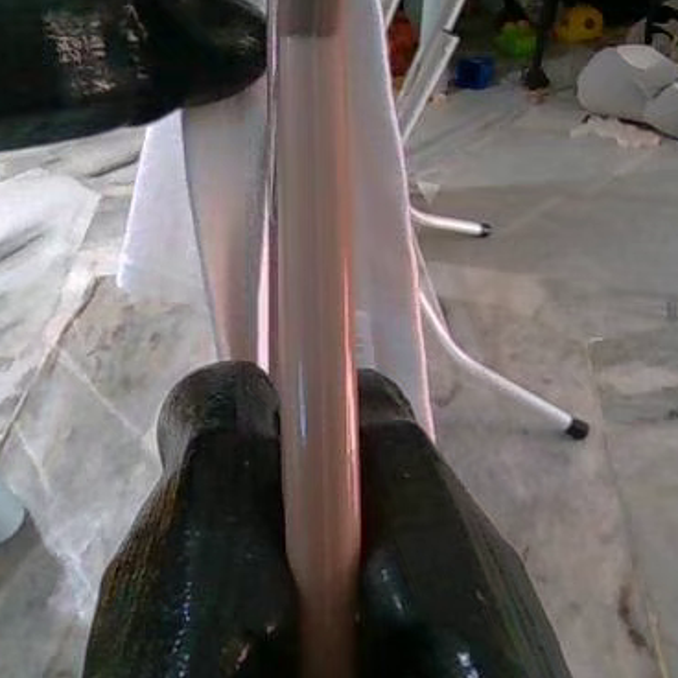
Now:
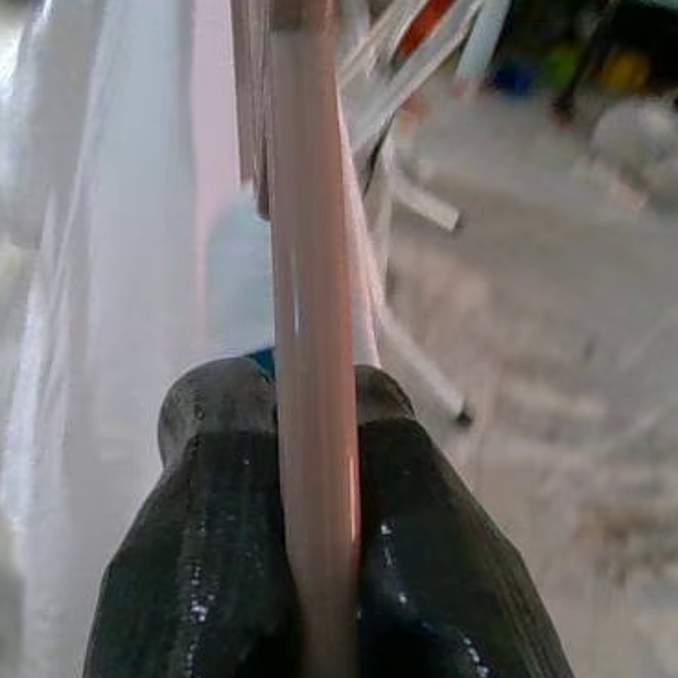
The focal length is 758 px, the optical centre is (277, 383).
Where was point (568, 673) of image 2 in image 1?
on the gripper
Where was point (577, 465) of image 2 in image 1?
out of view
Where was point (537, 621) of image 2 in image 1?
on the gripper
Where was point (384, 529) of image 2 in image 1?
on the gripper
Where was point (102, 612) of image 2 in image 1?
on the gripper
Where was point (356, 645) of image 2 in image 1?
on the gripper
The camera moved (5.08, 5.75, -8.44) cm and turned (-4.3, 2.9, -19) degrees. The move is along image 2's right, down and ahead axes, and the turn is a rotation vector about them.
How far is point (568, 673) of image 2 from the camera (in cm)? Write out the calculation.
Match in image 1: it moves with the camera, so can't triangulate
Depth ≈ 5.6 cm
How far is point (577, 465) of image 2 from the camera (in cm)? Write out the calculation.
Match in image 1: out of view, so can't triangulate
Depth ≈ 121.7 cm
